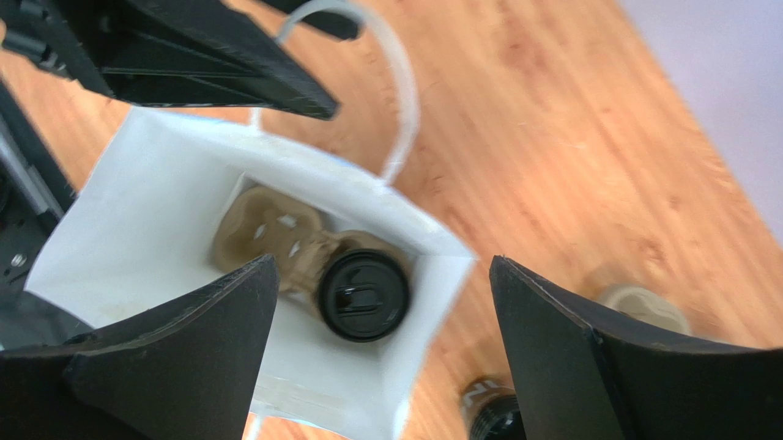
Which side of centre, left or right, is the only one the brown pulp carrier is present in?
Answer:
Left.
If you covered the right half of this photo with your hand, would most of the brown pulp carrier still be visible?
Answer:
Yes.
